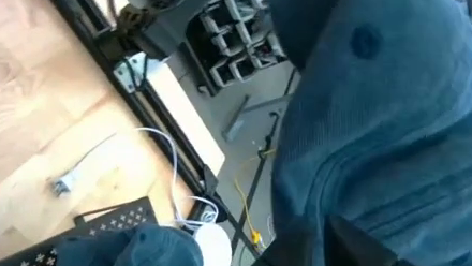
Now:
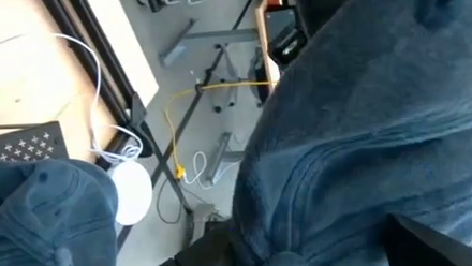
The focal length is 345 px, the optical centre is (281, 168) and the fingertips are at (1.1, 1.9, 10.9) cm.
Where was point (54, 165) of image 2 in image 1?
[149, 227]
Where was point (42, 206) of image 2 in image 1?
[144, 264]
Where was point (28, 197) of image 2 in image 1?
[133, 255]
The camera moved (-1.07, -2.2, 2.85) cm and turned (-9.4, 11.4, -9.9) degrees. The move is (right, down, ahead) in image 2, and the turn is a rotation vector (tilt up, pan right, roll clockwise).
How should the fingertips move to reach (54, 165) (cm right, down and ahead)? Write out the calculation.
Match in image 1: (149, 227)
Lens distortion: small
With the camera's turn undone = (149, 227) rotated by (9.4, -11.4, 9.9) degrees = (60, 141)
Shift in y = 141 − 165 = -24 px
Pixels from centre = 141 − 168 = -27 px
Depth = (focal length × move down − pixels from centre × move ahead) / shift = (345 × (-2.2) − (-27) × 2.85) / (-24) = (-759 − (-76.95)) / (-24) = -682.05 / (-24) = 28.4 cm
Right of the camera ≈ -18.9 cm
Down from the camera ≈ -0.2 cm
From the fingertips = (right, down, depth) − fingertips = (-18.9, -0.2, 28.4) − (1.1, 1.9, 10.9) = (-20.0, -2.1, 17.5) cm
Would the fingertips close on that exact spot? no
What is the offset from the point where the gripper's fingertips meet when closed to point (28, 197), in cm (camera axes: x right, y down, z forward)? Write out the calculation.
Match in image 1: (133, 255)
Lens distortion: small
With the camera's turn undone = (133, 255) rotated by (9.4, -11.4, 9.9) degrees = (38, 168)
Shift in y = 168 − 197 = -29 px
Pixels from centre = 168 − 168 = 0 px
Depth = (focal length × move down − pixels from centre × move ahead) / shift = (345 × (-2.2) − 0 × 2.85) / (-29) = (-759 − 0) / (-29) = -759 / (-29) = 26.2 cm
Right of the camera ≈ -19.5 cm
Down from the camera ≈ 2.3 cm
From the fingertips = (right, down, depth) − fingertips = (-19.5, 2.3, 26.2) − (1.1, 1.9, 10.9) = (-20.6, 0.4, 15.3) cm
Would the fingertips close on that exact spot? no
